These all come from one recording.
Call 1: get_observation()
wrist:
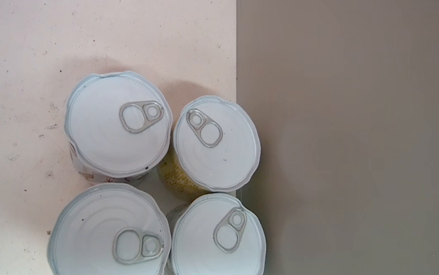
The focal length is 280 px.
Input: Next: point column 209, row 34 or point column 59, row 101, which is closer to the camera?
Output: Point column 59, row 101
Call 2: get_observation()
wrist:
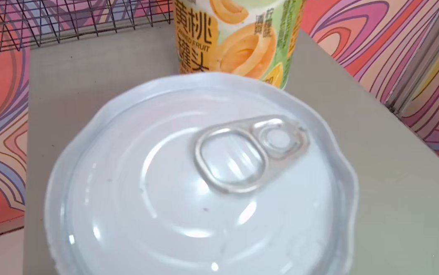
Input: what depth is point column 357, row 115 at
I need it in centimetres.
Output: 17.8 cm
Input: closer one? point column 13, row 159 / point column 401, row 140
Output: Point column 401, row 140
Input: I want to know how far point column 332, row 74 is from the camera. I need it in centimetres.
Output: 20.3 cm
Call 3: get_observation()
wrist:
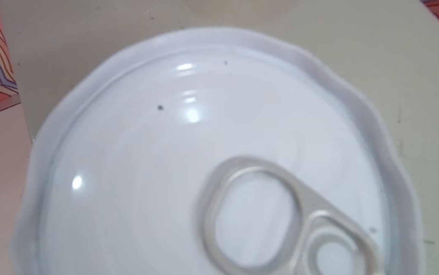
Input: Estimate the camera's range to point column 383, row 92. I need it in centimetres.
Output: 14.0 cm
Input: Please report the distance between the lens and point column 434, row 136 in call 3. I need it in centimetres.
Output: 13.2 cm
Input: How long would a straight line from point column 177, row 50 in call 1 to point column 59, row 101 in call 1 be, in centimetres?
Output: 13.0 cm
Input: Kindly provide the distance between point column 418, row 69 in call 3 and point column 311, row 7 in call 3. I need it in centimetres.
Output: 6.0 cm
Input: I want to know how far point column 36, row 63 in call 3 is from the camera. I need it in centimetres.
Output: 14.0 cm
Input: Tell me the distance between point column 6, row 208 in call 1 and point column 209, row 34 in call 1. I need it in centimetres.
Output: 25.6 cm
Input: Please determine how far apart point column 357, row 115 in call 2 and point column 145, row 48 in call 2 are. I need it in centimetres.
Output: 15.3 cm
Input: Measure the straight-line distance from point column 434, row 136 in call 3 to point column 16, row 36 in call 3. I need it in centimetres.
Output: 21.0 cm
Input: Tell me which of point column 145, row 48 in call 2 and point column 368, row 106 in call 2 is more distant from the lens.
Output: Point column 145, row 48 in call 2
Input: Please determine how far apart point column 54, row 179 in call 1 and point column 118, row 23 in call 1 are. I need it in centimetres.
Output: 15.7 cm
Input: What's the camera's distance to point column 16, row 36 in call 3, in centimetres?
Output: 14.7 cm
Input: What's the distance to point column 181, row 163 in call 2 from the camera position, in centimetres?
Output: 7.4 cm
